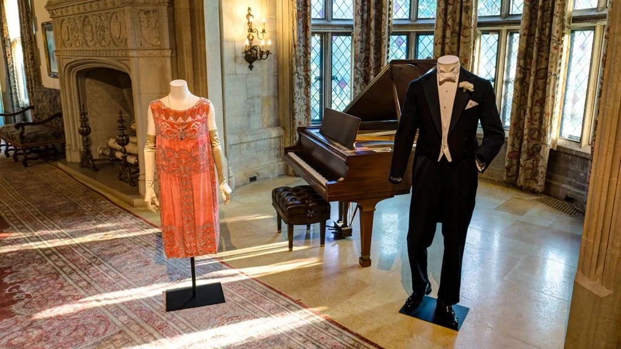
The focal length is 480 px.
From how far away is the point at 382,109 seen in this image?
470 cm

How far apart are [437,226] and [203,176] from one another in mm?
2939

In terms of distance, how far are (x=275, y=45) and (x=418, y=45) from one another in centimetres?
227

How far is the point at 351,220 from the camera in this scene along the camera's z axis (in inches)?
201

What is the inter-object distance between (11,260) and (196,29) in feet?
10.4

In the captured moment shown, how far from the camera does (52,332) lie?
3.35 m

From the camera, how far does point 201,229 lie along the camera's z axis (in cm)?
353

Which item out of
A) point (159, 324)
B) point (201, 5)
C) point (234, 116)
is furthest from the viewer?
point (234, 116)

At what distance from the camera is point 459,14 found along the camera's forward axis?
6.59m

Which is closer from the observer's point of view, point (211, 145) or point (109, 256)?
point (211, 145)

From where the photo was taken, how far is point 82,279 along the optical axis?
4129 millimetres

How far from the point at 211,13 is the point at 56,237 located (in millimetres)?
3068

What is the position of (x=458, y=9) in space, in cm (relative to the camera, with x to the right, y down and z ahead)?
(204, -228, 655)

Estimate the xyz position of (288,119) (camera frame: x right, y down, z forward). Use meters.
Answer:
(-0.33, -0.84, 7.19)

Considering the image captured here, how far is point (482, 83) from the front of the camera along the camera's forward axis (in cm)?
308

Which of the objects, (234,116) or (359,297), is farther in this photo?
(234,116)

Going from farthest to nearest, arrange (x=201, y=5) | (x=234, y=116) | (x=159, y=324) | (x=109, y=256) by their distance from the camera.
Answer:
(x=234, y=116) > (x=201, y=5) > (x=109, y=256) > (x=159, y=324)

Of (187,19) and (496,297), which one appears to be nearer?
(496,297)

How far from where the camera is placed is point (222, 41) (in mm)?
6027

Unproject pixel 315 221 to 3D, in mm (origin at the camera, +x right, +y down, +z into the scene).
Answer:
(43, 442, 4477)

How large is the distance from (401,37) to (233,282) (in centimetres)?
510

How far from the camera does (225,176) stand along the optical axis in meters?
3.66

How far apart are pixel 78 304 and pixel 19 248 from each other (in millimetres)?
1537
